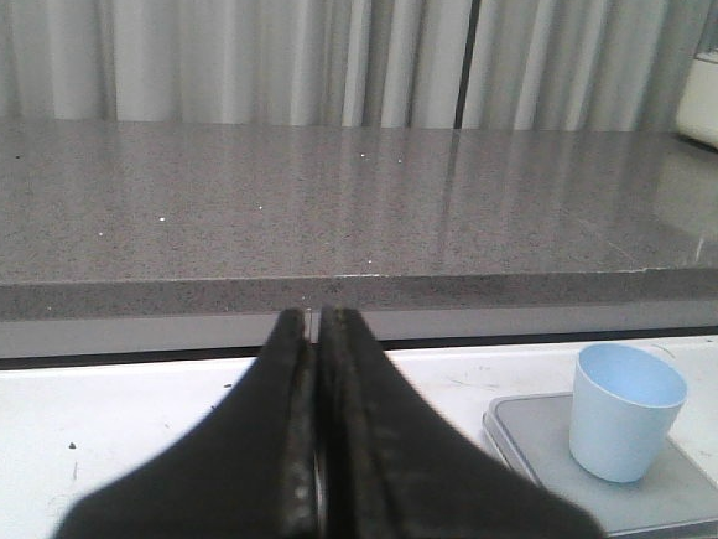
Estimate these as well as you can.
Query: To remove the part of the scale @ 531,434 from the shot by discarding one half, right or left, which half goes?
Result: right
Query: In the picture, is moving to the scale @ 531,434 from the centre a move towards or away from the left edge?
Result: away from
